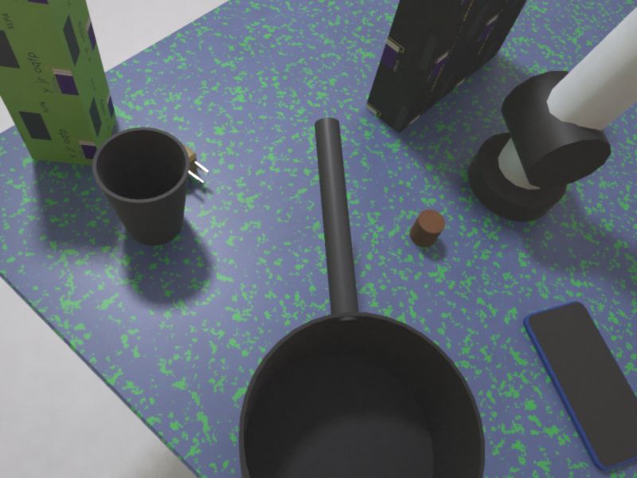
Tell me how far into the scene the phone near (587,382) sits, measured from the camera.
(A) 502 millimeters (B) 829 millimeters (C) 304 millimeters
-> A
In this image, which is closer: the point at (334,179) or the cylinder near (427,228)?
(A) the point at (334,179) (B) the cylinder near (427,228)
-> A
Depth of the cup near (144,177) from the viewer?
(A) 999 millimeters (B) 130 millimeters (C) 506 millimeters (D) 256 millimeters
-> C
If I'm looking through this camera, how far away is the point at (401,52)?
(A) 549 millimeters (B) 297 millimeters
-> A
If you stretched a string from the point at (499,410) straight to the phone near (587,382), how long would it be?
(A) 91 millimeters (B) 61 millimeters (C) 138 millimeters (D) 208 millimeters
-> A
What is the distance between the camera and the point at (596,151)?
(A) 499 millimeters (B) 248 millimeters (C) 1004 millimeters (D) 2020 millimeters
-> A
